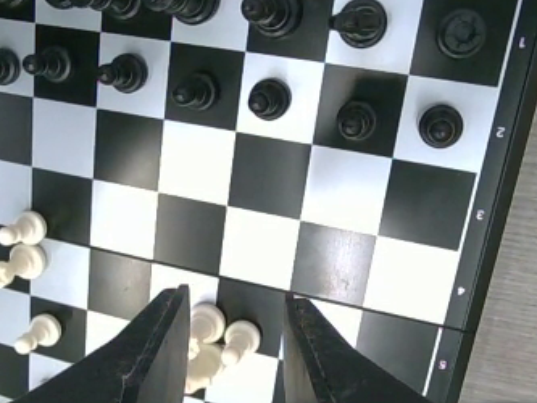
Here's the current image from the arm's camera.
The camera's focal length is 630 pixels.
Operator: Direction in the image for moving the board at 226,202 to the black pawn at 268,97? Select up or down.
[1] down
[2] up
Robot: 2
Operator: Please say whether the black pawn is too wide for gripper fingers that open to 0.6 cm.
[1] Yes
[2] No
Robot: 1
